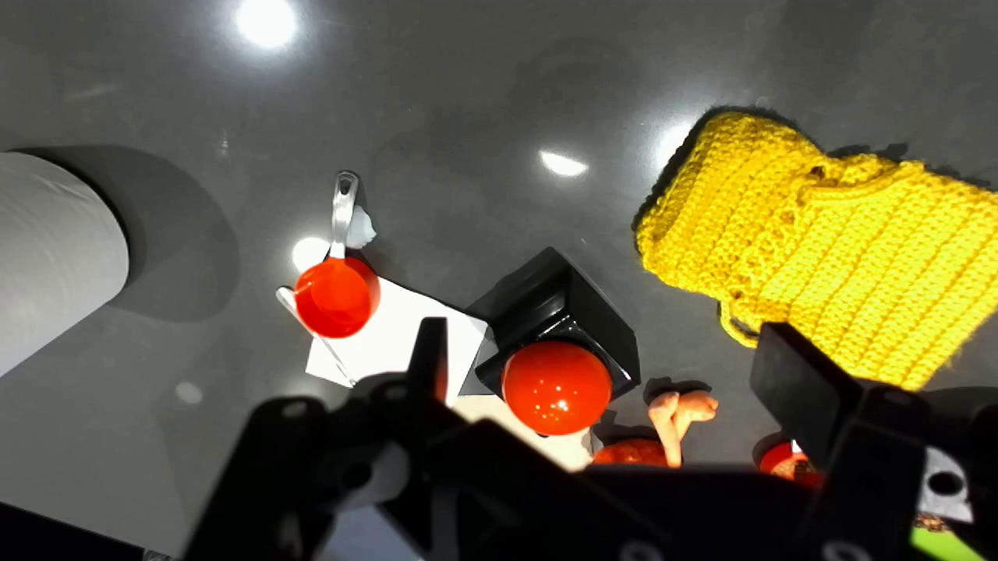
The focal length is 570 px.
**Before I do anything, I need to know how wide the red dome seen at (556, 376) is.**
8.6 cm

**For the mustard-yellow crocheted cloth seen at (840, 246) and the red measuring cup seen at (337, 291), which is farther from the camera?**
the red measuring cup

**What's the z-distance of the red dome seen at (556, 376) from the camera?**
43.3 cm

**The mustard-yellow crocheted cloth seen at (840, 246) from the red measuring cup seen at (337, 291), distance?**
41.4 cm

